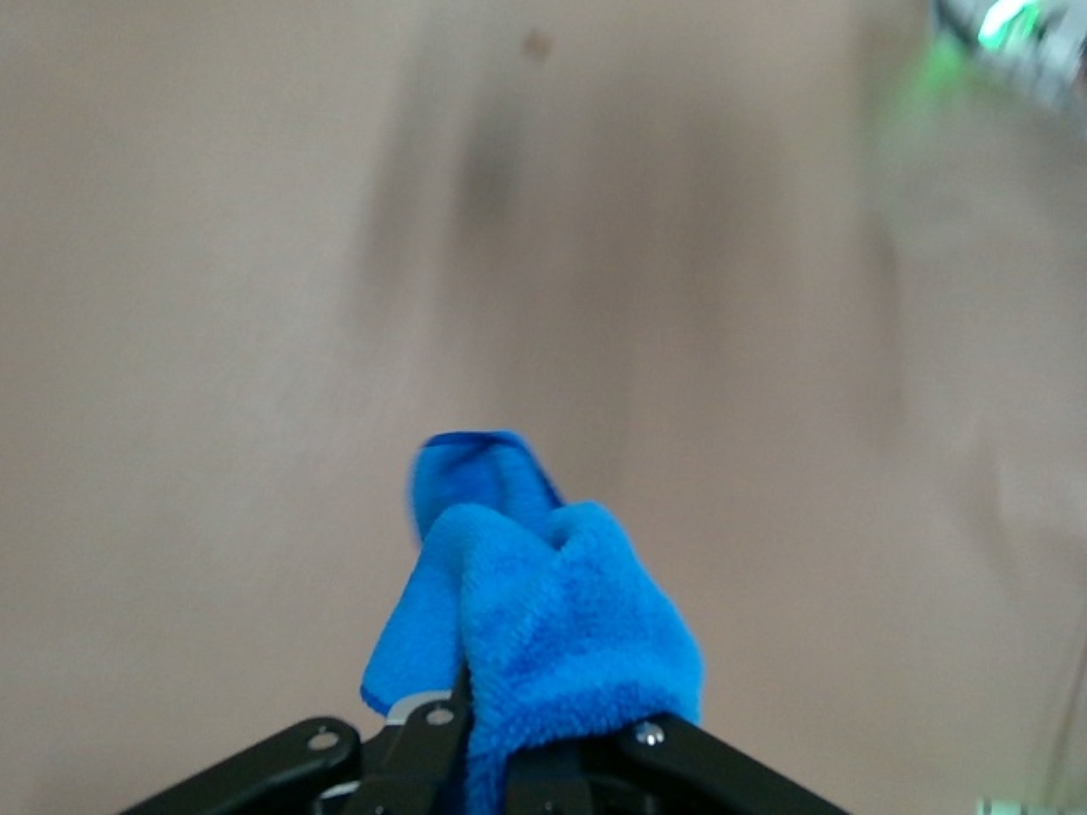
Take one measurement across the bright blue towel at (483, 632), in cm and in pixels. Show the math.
True size: about 6.5 cm
Edges: (374, 707), (626, 537)
Size in pixels = sqrt((626 - 374)^2 + (707 - 537)^2) = 304 px
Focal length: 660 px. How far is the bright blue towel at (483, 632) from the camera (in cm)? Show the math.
Depth = focal length * true size / size in pixels = 660 * 6.5 / 304 = 14.1 cm
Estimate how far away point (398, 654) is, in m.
0.144
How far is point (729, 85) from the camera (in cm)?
66.5
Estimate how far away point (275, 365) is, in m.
0.445
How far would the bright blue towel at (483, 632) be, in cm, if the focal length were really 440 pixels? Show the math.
Depth = focal length * true size / size in pixels = 440 * 6.5 / 304 = 9.4 cm
